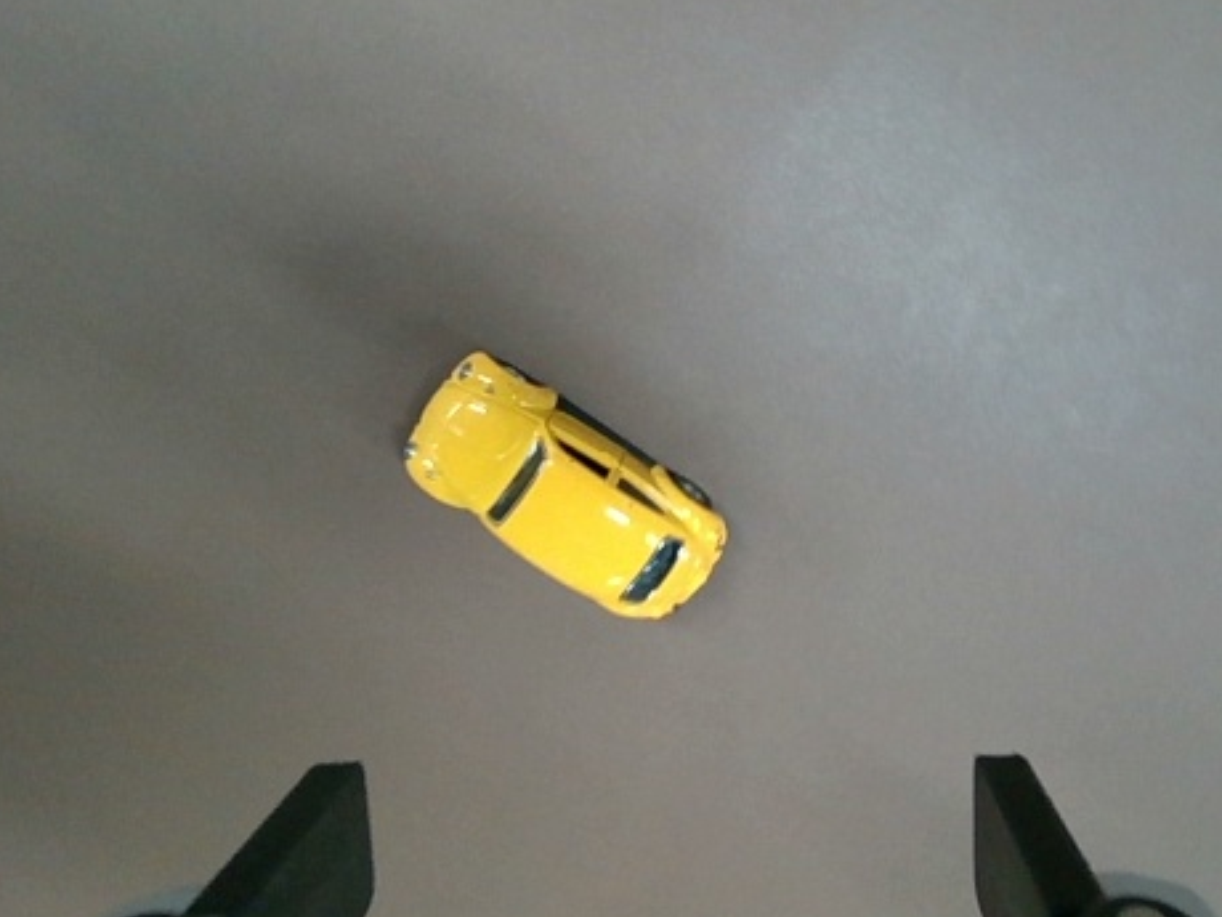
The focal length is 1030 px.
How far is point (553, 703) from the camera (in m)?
0.36
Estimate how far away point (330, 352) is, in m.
0.33
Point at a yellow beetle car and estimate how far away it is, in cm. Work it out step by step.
Location: (572, 498)
Endpoints: (429, 401), (702, 582)
Size in pixels = sqrt((702 - 429)^2 + (582 - 401)^2) = 328 px
Actual size ≈ 10.1 cm
Depth = focal length * actual size / size in pixels = 1030 * 10.1 / 328 = 31.7 cm
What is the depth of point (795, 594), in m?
0.35
